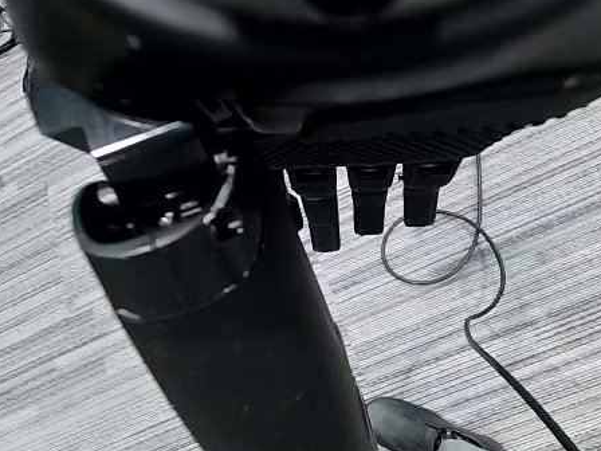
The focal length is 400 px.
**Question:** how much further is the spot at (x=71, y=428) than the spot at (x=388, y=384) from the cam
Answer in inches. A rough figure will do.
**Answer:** 5

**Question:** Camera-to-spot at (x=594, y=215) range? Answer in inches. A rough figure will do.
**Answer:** 23

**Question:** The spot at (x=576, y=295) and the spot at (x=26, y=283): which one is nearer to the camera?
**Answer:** spot at (x=576, y=295)

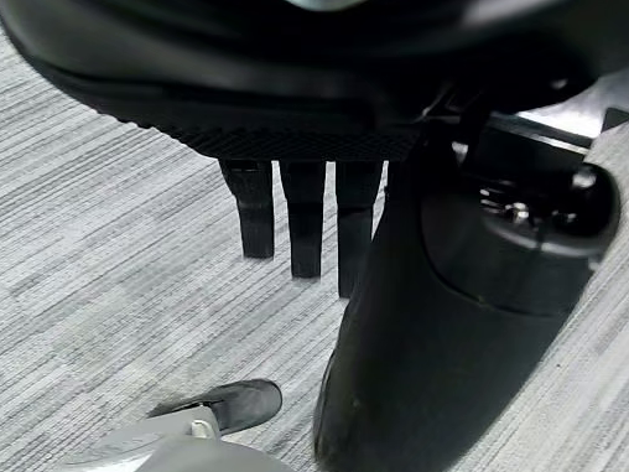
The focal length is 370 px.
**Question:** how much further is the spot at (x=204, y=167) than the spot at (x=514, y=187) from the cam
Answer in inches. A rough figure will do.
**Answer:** 23

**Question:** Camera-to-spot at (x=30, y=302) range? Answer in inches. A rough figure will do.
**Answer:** 22

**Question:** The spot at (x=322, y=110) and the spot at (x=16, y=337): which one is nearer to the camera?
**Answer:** spot at (x=322, y=110)

